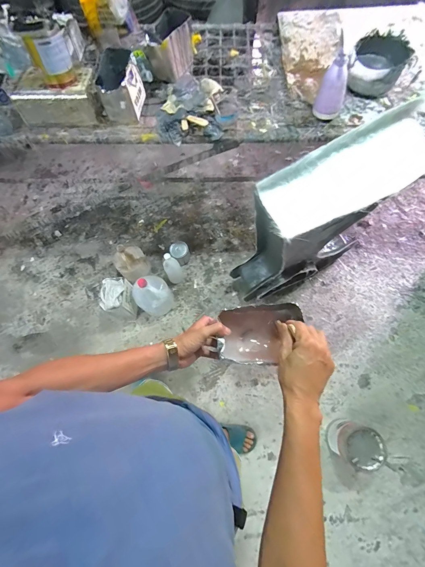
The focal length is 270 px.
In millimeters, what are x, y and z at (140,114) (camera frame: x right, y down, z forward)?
(-248, -581, 936)

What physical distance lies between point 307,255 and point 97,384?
0.912 meters

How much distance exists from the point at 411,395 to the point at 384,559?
646 millimetres

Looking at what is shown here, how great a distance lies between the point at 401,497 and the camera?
112.9 centimetres

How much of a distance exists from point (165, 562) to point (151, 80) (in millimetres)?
1248

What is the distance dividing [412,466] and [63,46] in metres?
1.951

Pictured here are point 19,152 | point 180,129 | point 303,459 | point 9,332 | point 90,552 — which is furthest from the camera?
point 19,152

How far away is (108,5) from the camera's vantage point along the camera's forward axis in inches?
37.14

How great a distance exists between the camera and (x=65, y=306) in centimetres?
148.9

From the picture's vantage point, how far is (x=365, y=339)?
135.1 cm

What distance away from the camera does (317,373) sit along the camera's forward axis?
0.390 metres

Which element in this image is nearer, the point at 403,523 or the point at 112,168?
the point at 403,523

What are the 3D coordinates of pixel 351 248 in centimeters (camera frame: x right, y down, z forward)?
(76.0, -19.4, 149.6)

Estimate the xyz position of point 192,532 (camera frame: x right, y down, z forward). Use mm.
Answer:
(-18, 232, 253)

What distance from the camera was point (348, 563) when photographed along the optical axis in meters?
1.073

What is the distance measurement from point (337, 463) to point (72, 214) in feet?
6.244

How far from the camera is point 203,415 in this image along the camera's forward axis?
0.604 metres

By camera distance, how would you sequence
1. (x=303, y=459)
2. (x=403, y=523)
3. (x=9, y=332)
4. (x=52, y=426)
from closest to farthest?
1. (x=52, y=426)
2. (x=303, y=459)
3. (x=403, y=523)
4. (x=9, y=332)

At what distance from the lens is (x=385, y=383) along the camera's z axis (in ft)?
4.192

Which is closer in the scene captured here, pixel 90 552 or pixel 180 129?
pixel 90 552

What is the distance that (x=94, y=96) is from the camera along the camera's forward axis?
859mm

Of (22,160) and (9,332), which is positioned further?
(22,160)

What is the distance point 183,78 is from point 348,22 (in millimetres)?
665
